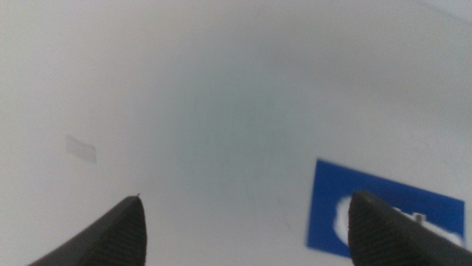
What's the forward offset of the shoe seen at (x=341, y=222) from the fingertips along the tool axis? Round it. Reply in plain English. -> Approximately 21 cm.
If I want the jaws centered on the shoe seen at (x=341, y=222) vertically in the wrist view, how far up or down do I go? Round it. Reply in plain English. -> Moving 15 cm down aligns it.
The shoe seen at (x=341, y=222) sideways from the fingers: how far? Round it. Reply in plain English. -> That's 11 cm right.
